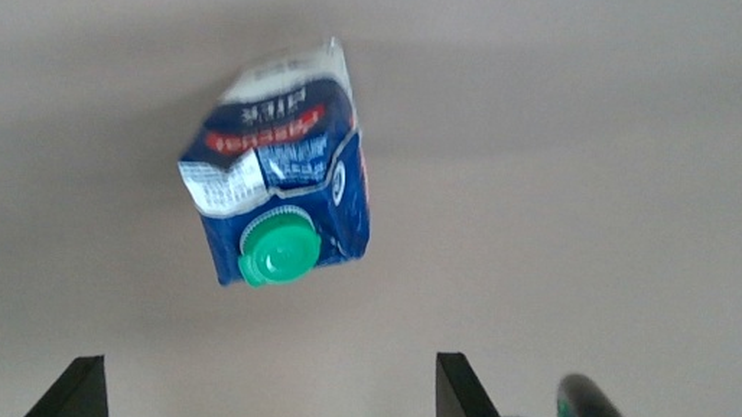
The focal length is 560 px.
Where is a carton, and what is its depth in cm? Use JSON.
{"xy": [279, 182], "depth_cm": 22.2}
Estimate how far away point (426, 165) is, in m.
0.430
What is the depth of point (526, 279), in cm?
46.7
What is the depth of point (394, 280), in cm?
46.8
